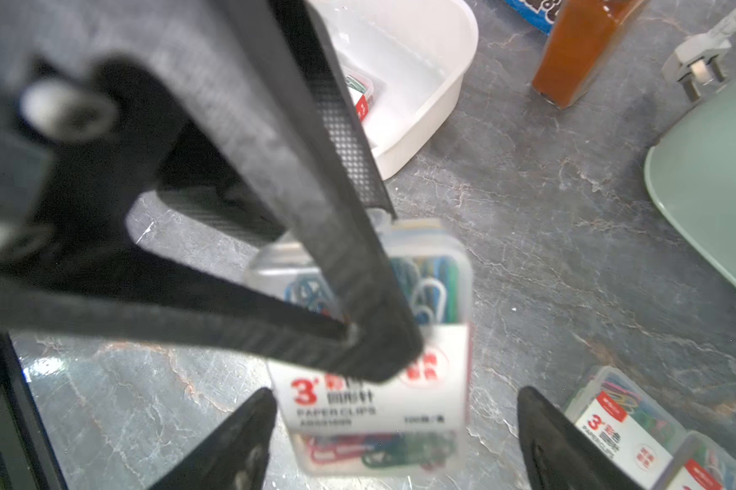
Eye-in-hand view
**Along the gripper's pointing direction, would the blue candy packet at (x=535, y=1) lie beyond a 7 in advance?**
Yes.

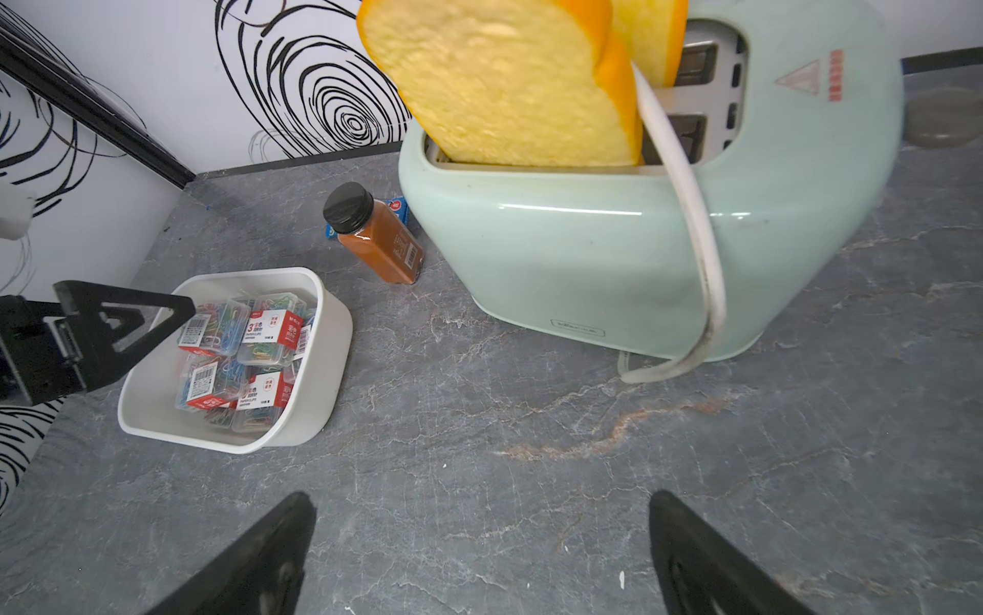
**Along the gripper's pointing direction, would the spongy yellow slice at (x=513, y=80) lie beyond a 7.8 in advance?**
No.

